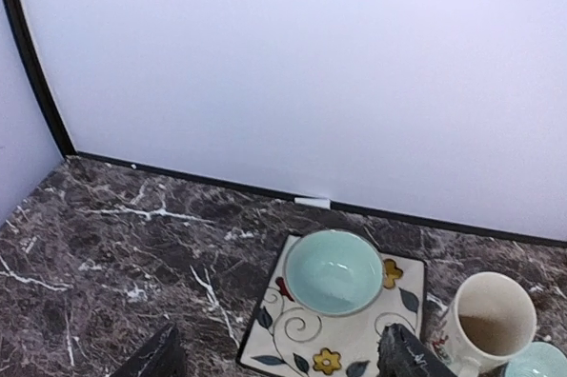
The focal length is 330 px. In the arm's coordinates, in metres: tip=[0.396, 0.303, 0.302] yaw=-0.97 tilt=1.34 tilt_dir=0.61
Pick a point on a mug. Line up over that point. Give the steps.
Mug: at (488, 324)
Where the gripper would land: below the image
Gap right in the image ≈ 0.212 m
Gap up in the image ≈ 0.081 m
Image right, in the arm's axes = (cos(yaw), sin(yaw)) = (cos(-0.97), sin(-0.97)) = (0.565, -0.825)
Image up, in the arm's axes = (-sin(yaw), cos(yaw)) = (0.825, 0.565)
Move = gap right · image right + gap up · image up = 0.212 · (0.565, -0.825) + 0.081 · (0.825, 0.565) = (0.187, -0.129) m
Goal = tip + move = (0.396, 0.303) + (0.187, -0.129) = (0.583, 0.174) m
Length of the move = √(0.187² + (-0.129)²) = 0.227 m
Lined up already (within 0.02 m)? 0.227 ≥ 0.02, so no
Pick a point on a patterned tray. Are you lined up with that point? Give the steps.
Patterned tray: at (297, 346)
Where the gripper would land: below the image
Gap right in the image ≈ 0.004 m
Gap up in the image ≈ 0.111 m
Image right, in the arm's axes = (cos(yaw), sin(yaw)) = (cos(-0.97), sin(-0.97)) = (0.565, -0.825)
Image up, in the arm's axes = (-sin(yaw), cos(yaw)) = (0.825, 0.565)
Move = gap right · image right + gap up · image up = 0.004 · (0.565, -0.825) + 0.111 · (0.825, 0.565) = (0.094, 0.059) m
Goal = tip + move = (0.396, 0.303) + (0.094, 0.059) = (0.490, 0.362) m
Length of the move = √(0.094² + 0.059²) = 0.111 m
Lined up (within 0.02 m)? 0.111 ≥ 0.02, so no
